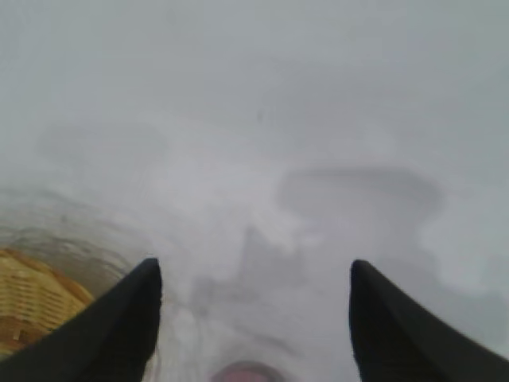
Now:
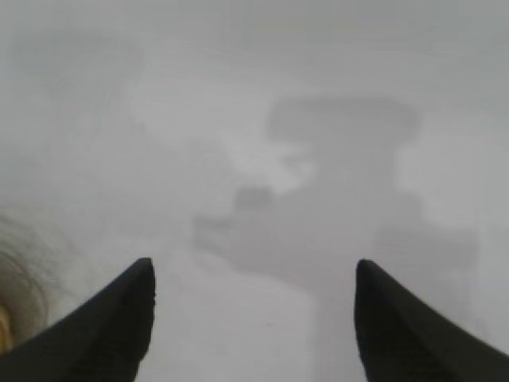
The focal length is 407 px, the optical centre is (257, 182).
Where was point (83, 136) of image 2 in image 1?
[195, 129]
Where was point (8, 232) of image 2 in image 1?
[112, 242]
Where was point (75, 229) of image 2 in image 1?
[188, 232]
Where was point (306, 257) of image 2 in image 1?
[477, 243]
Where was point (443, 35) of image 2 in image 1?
out of view
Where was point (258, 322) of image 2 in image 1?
hidden
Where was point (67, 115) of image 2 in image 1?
[177, 109]
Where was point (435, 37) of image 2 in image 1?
out of view
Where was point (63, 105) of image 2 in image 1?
[172, 99]
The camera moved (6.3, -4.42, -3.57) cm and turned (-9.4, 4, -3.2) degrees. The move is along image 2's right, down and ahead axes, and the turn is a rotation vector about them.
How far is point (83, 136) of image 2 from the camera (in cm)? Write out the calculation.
Same point in image 1: (195, 129)
Lens distortion: small
With the camera's turn undone = (195, 129) rotated by (9.4, -4, 3.2) degrees = (168, 53)
Disparity in x = 168 - 83 = 85 px
Pixels from centre = 168 - 257 = -89 px
Depth = (focal length * move right - pixels from centre * move ahead) / disparity = (407 * 6.3 - (-89) * (-3.57)) / 85 = (2564.1 - 317.73) / 85 = 2246.37 / 85 = 26.4 cm
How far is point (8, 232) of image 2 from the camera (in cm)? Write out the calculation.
Same point in image 1: (112, 242)
Lens distortion: small
With the camera's turn undone = (112, 242) rotated by (9.4, -4, 3.2) degrees = (79, 166)
Disparity in x = 79 - 8 = 71 px
Pixels from centre = 79 - 257 = -178 px
Depth = (focal length * move right - pixels from centre * move ahead) / disparity = (407 * 6.3 - (-178) * (-3.57)) / 71 = (2564.1 - 635.46) / 71 = 1928.64 / 71 = 27.2 cm
